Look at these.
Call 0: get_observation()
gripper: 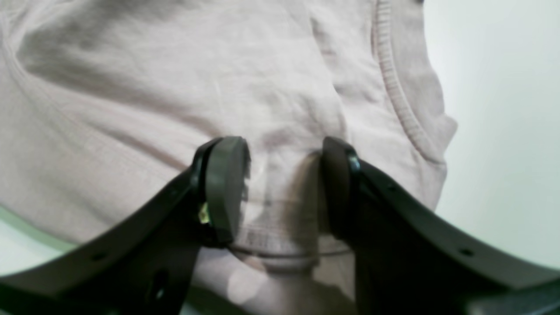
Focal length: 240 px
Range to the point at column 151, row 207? 7.2 cm
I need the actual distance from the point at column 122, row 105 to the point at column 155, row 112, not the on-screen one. 1.5 cm
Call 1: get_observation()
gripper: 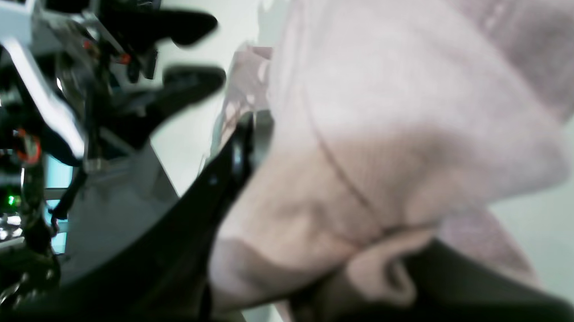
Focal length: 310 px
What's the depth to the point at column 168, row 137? 53.3 cm
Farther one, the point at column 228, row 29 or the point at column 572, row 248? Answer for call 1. The point at column 228, row 29
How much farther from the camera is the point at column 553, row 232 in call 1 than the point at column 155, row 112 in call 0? 3.5 cm
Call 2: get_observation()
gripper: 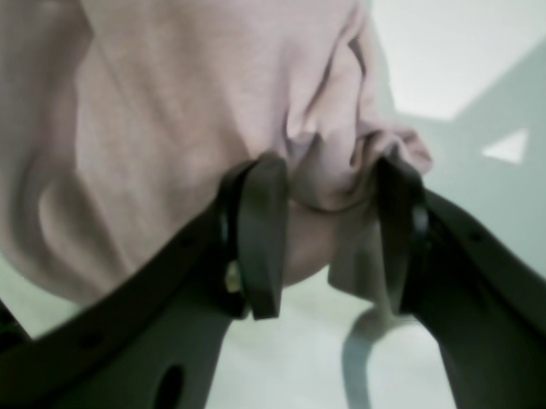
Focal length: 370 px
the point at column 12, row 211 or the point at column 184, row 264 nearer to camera The point at column 184, row 264
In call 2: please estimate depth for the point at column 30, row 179 16.8 cm
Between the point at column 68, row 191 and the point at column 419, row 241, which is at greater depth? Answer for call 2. The point at column 68, row 191
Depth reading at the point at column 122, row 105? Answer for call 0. 11.1 cm
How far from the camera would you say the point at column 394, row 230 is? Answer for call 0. 6.6 cm
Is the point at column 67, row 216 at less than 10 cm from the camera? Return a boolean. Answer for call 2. False
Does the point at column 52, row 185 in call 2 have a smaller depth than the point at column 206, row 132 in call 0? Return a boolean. False
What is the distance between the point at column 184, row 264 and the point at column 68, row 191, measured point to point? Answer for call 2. 10.8 cm
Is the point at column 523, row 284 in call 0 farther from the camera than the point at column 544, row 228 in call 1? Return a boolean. False
